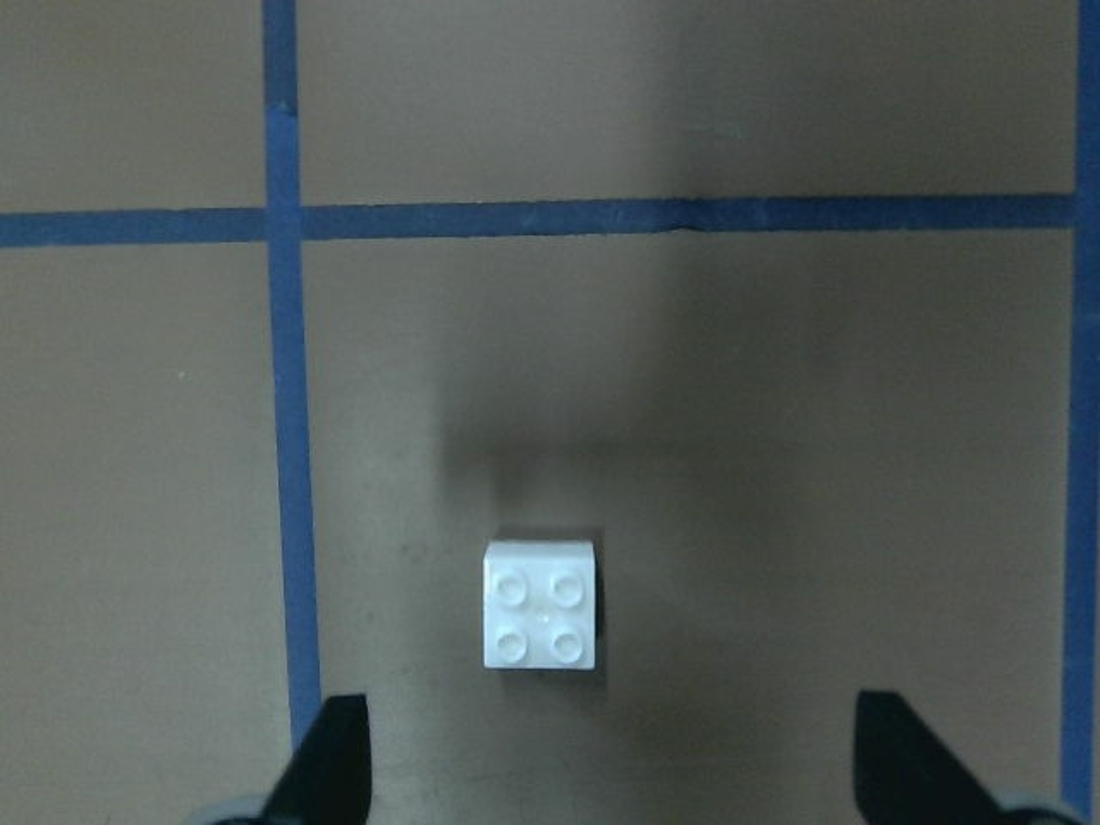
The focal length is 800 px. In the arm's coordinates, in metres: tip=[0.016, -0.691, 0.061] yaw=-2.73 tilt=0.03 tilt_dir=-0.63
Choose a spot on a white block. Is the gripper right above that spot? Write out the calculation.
White block: pixel (540, 583)
Where the gripper would land: (603, 605)
Error right in the image ≈ -0.017 m
Error up in the image ≈ 0.006 m
Image right, in the arm's axes = (cos(yaw), sin(yaw)) = (cos(-2.73), sin(-2.73)) = (-0.916, -0.400)
Image up, in the arm's axes = (-sin(yaw), cos(yaw)) = (0.400, -0.916)
Move = error right * image right + error up * image up = -0.017 * (-0.916, -0.400) + 0.006 * (0.400, -0.916) = (0.018, 0.001) m
Goal = tip + move = (0.016, -0.691) + (0.018, 0.001) = (0.034, -0.690) m
Length of the move = sqrt(0.018^2 + 0.001^2) = 0.018 m
Lined up (within 0.02 m)? 0.018 < 0.02, so yes
